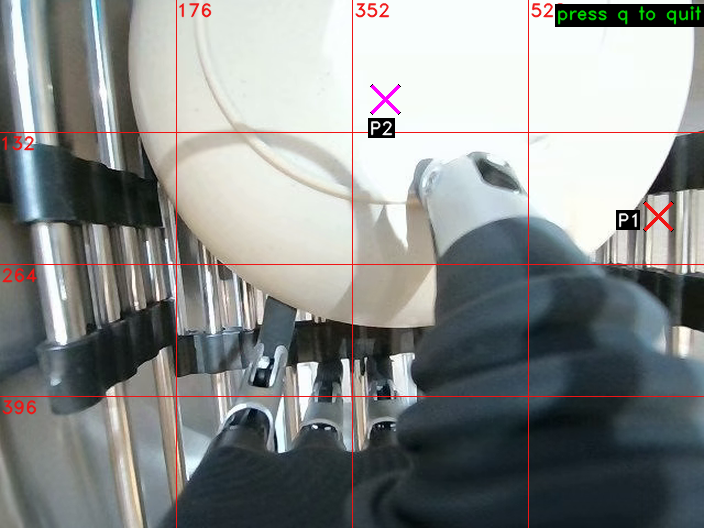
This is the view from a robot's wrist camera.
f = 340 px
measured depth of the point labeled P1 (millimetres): 136
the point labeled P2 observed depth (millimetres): 109
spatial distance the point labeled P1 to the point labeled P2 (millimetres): 120
